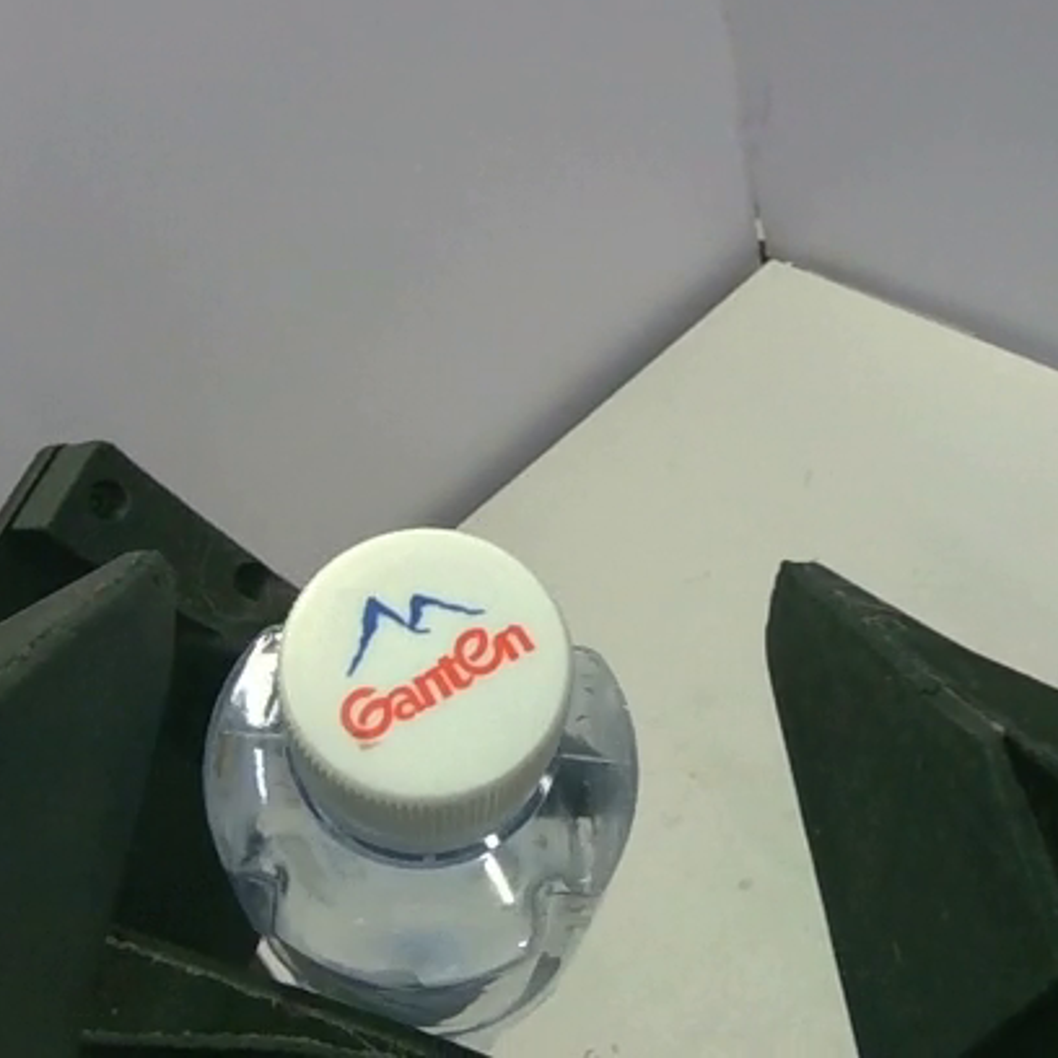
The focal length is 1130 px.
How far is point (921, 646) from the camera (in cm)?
10.7
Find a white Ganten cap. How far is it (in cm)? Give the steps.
Pixel: (426, 657)
Edges: (425, 530), (425, 854)
Apparent span = 854 - 530 = 324 px
Real span: about 3.5 cm
Depth = focal length * real span / apparent span = 1130 * 3.5 / 324 = 12.2 cm
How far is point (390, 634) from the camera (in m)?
0.122
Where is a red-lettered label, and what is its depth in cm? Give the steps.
Pixel: (372, 709)
Edges: (347, 726), (521, 628)
Apparent span = sqrt((521 - 347)^2 + (726 - 628)^2) = 200 px
Real span: about 2.1 cm
Depth = focal length * real span / apparent span = 1130 * 2.1 / 200 = 11.9 cm
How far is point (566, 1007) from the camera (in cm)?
63.4
